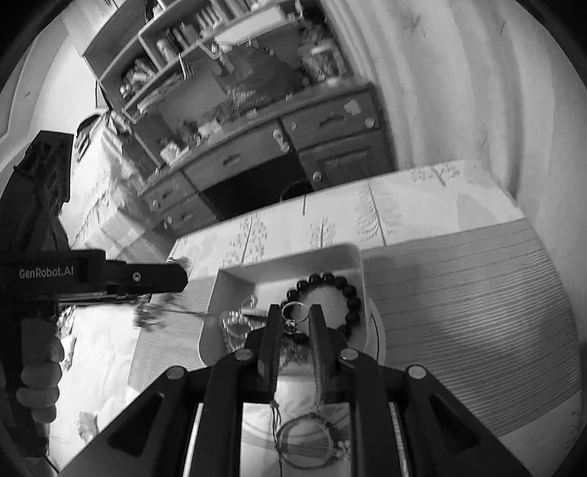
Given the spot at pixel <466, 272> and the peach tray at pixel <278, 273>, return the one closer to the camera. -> Closer: the spot at pixel <466, 272>
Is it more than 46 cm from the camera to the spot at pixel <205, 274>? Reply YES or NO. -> NO
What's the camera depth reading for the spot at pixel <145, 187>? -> Around 94.4 cm.
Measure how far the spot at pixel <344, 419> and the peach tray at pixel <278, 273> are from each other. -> Approximately 17.8 cm.
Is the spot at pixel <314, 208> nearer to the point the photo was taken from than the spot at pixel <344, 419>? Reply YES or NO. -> NO
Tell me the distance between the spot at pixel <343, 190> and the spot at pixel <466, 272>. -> Around 22.5 cm.
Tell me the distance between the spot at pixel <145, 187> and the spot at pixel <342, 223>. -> Somewhere around 109.7 cm.
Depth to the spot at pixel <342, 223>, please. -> 30.3 cm or so.
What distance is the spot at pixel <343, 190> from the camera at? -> It's roughly 34.5 cm from the lens.
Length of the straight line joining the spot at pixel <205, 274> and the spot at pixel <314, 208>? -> 21.5 cm
